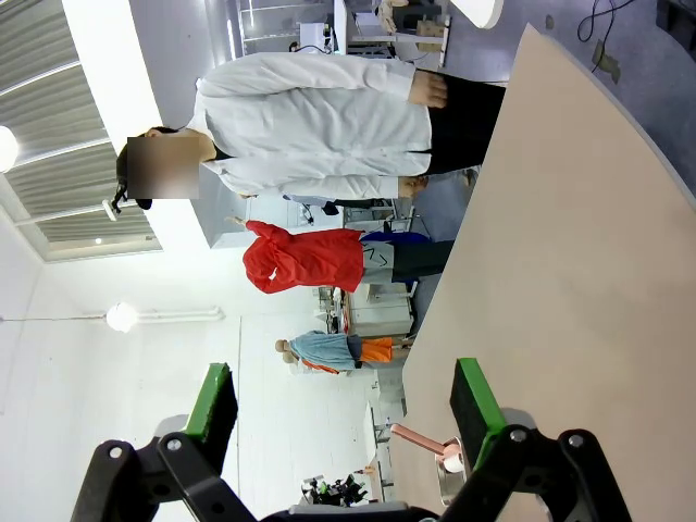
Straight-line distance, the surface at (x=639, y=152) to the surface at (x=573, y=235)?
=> 130 millimetres
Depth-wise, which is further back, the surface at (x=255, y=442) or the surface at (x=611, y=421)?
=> the surface at (x=255, y=442)
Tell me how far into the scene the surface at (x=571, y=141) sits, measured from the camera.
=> 355 millimetres
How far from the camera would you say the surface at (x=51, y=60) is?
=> 2401 millimetres
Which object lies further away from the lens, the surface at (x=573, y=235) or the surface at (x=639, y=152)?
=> the surface at (x=573, y=235)
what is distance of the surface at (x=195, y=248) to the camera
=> 4250 millimetres
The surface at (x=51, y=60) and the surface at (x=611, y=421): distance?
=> 4068 millimetres
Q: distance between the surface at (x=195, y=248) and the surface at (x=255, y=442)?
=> 2810 millimetres
